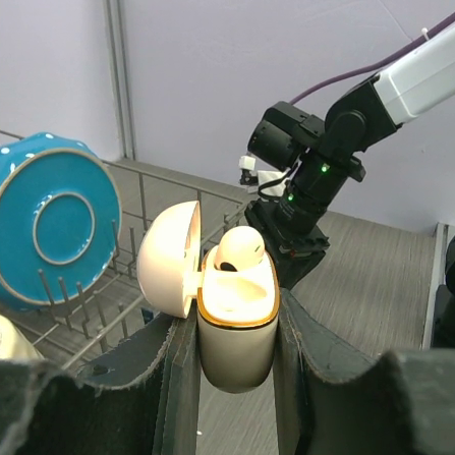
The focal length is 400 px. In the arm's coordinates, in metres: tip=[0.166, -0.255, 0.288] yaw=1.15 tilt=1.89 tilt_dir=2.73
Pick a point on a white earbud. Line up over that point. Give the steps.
White earbud: at (241, 248)
Where the gripper would land: below the image
Gap right in the image ~ 0.001 m
Gap up in the image ~ -0.012 m, after correcting for the viewing angle (in raw pixels, the point is above the landing spot)
Image right, in the arm's axes = (cos(yaw), sin(yaw)) = (cos(1.15), sin(1.15)) = (0.408, 0.913)
Image up, in the arm's axes = (-sin(yaw), cos(yaw)) = (-0.913, 0.408)
Move = gap right * image right + gap up * image up = 0.001 * (0.408, 0.913) + (-0.012) * (-0.913, 0.408) = (0.011, -0.004) m
Goal = tip + move = (0.166, -0.255) + (0.011, -0.004) = (0.177, -0.259) m
Distance to move = sqrt(0.011**2 + (-0.004)**2) = 0.012 m
Lined up to begin with (within 0.02 m)? 0.012 < 0.02, so yes
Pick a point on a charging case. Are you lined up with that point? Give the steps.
Charging case: at (237, 309)
Where the gripper would land: below the image
Gap right in the image ~ -0.001 m
Gap up in the image ~ -0.038 m, after correcting for the viewing angle (in raw pixels, the point is above the landing spot)
Image right, in the arm's axes = (cos(yaw), sin(yaw)) = (cos(1.15), sin(1.15)) = (0.408, 0.913)
Image up, in the arm's axes = (-sin(yaw), cos(yaw)) = (-0.913, 0.408)
Move = gap right * image right + gap up * image up = -0.001 * (0.408, 0.913) + (-0.038) * (-0.913, 0.408) = (0.034, -0.016) m
Goal = tip + move = (0.166, -0.255) + (0.034, -0.016) = (0.200, -0.271) m
Distance to move = sqrt(0.034**2 + (-0.016)**2) = 0.038 m
Lined up (within 0.02 m)? 0.038 >= 0.02, so no
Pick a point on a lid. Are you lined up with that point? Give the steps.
Lid: at (169, 249)
Where the gripper would land: below the image
Gap right in the image ~ -0.018 m
Gap up in the image ~ -0.034 m, after correcting for the viewing angle (in raw pixels, the point is above the landing spot)
Image right, in the arm's axes = (cos(yaw), sin(yaw)) = (cos(1.15), sin(1.15)) = (0.408, 0.913)
Image up, in the arm's axes = (-sin(yaw), cos(yaw)) = (-0.913, 0.408)
Move = gap right * image right + gap up * image up = -0.018 * (0.408, 0.913) + (-0.034) * (-0.913, 0.408) = (0.024, -0.030) m
Goal = tip + move = (0.166, -0.255) + (0.024, -0.030) = (0.190, -0.285) m
Distance to move = sqrt(0.024**2 + (-0.030)**2) = 0.038 m
Lined up (within 0.02 m)? 0.038 >= 0.02, so no
